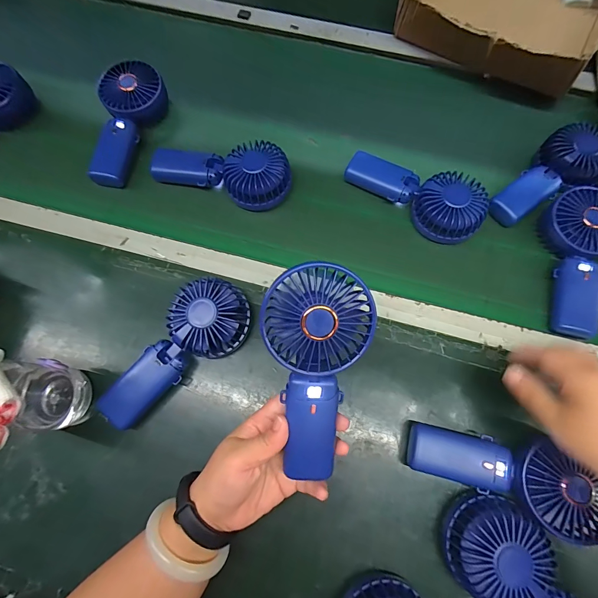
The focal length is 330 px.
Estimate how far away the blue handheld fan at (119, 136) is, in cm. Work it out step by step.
Edges: (136, 60), (121, 188)
Actual size ≈ 18.1 cm
Size in pixels = √((136 - 121)² + (188 - 60)²) = 129 px
Depth = focal length × actual size / size in pixels = 330 × 18.1 / 129 = 46.3 cm
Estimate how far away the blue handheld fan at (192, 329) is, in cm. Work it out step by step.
Edges: (232, 283), (124, 430)
Actual size ≈ 19.4 cm
Size in pixels = √((232 - 124)² + (430 - 283)²) = 182 px
Depth = focal length × actual size / size in pixels = 330 × 19.4 / 182 = 35.2 cm
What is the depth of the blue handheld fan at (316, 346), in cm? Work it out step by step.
Edges: (347, 269), (284, 474)
Actual size ≈ 17.7 cm
Size in pixels = √((347 - 284)² + (474 - 269)²) = 214 px
Depth = focal length × actual size / size in pixels = 330 × 17.7 / 214 = 27.3 cm
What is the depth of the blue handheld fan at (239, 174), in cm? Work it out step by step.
Edges: (151, 176), (290, 165)
Actual size ≈ 18.9 cm
Size in pixels = √((290 - 151)² + (176 - 165)²) = 139 px
Depth = focal length × actual size / size in pixels = 330 × 18.9 / 139 = 44.9 cm
